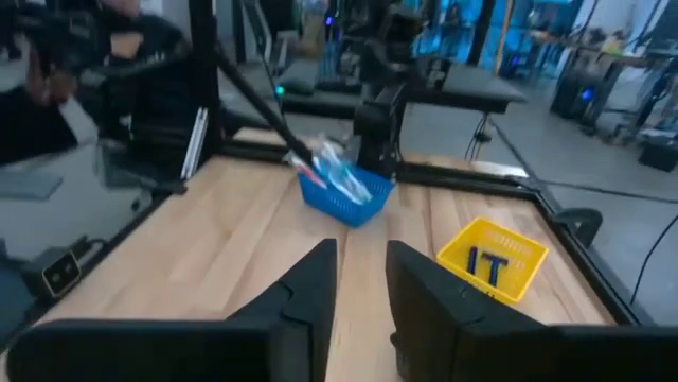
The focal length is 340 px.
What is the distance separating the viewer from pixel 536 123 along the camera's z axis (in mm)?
4063

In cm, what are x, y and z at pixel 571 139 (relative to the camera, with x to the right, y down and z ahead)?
(254.4, -57.2, 369.5)

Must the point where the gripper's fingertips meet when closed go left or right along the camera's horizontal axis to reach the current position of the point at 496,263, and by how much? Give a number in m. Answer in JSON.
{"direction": "right", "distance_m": 0.233}

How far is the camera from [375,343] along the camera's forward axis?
16.04 inches

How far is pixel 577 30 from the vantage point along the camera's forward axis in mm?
4304

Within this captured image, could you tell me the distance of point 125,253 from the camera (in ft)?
1.610

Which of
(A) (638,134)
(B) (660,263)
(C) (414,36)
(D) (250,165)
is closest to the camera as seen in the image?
(C) (414,36)

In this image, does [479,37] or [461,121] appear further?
[461,121]

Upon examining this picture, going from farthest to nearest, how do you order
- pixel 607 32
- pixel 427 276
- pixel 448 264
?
pixel 607 32 → pixel 448 264 → pixel 427 276

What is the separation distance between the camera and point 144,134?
2.618 feet

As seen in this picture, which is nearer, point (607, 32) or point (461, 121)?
point (461, 121)

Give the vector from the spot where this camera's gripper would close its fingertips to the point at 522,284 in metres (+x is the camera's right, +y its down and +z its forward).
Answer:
(0.236, 0.103, 0.342)

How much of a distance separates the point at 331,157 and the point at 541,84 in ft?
17.787

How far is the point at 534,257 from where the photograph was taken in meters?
0.511

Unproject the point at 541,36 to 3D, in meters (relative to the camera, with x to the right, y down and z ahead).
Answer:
(2.750, -2.081, 4.565)

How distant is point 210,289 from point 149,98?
56.8cm

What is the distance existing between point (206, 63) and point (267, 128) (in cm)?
27.8

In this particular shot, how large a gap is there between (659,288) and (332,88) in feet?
6.737

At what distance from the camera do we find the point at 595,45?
13.713 ft

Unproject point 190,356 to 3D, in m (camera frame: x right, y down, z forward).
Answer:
(-0.015, 0.017, 0.035)

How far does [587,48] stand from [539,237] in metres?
4.603

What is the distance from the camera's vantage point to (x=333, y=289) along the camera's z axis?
0.290ft

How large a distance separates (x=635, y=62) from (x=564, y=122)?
2.867ft

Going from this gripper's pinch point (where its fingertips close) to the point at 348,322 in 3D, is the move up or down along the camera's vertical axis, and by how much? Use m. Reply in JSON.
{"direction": "down", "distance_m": 0.142}

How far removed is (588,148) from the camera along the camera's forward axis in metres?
3.516

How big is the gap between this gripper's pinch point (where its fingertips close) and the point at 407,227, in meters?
0.521

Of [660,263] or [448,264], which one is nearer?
[448,264]
